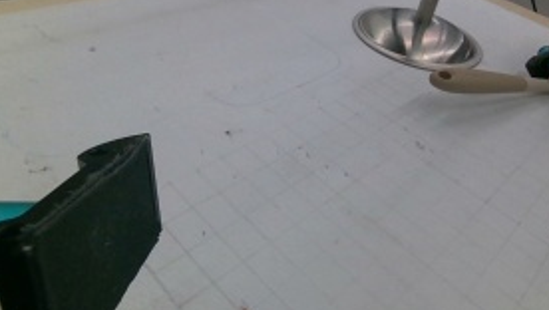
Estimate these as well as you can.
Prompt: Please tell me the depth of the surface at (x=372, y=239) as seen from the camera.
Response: 25.8 cm

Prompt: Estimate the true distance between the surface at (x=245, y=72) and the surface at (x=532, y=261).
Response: 26.0 cm

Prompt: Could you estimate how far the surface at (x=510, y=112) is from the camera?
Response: 38.1 cm

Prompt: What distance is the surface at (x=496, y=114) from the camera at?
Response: 37.7 cm

